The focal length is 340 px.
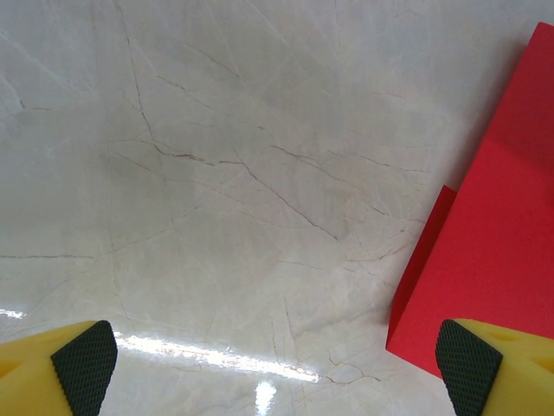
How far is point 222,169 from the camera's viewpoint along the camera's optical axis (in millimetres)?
145

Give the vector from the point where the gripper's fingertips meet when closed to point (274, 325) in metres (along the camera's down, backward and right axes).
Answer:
(0.019, -0.067, 0.000)

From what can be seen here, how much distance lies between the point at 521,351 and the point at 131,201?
0.425 feet

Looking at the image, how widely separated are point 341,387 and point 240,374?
5.7 cm

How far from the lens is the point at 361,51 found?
16.0cm

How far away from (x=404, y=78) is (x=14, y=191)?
176 mm

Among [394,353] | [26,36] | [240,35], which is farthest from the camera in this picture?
[394,353]

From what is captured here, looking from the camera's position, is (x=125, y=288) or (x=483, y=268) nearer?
(x=125, y=288)

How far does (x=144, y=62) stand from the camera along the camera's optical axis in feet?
0.429

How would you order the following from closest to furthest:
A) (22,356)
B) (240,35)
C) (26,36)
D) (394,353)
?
(22,356) < (26,36) < (240,35) < (394,353)

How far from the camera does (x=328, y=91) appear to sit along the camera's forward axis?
15.6 centimetres

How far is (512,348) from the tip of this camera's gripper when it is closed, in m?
0.055

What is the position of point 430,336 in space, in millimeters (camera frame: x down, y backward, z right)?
(64, -170, 80)

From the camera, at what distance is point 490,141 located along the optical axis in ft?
0.579

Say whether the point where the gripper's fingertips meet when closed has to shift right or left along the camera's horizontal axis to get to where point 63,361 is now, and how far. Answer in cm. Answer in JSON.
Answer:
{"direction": "left", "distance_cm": 4.5}

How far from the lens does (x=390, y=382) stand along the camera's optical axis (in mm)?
186

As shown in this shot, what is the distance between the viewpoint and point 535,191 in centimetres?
17.6

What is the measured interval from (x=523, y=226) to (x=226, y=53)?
171 mm

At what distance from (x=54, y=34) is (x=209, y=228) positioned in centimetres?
9.1

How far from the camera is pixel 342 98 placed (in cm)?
15.9

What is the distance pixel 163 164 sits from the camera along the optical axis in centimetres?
13.7

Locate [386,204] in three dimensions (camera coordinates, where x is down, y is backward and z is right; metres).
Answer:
(-0.002, -0.173, 0.058)

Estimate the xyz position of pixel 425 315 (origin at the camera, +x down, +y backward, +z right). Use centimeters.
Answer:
(5.4, -17.0, 7.7)

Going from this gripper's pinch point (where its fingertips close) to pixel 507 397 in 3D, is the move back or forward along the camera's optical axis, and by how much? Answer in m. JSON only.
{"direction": "back", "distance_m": 0.026}

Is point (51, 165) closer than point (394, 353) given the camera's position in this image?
Yes

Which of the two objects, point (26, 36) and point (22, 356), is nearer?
point (22, 356)
